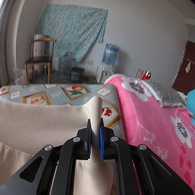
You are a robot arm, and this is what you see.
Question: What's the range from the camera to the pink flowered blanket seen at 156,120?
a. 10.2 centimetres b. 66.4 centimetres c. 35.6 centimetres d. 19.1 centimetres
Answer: c

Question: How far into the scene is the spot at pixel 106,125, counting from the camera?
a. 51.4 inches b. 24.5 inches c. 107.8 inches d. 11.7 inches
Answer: d

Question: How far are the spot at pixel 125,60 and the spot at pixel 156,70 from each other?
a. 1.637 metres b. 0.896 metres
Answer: b

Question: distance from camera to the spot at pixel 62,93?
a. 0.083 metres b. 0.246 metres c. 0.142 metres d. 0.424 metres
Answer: d

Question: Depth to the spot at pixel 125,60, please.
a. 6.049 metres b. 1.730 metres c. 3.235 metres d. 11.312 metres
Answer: b

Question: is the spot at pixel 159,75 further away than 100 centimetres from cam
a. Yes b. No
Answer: a

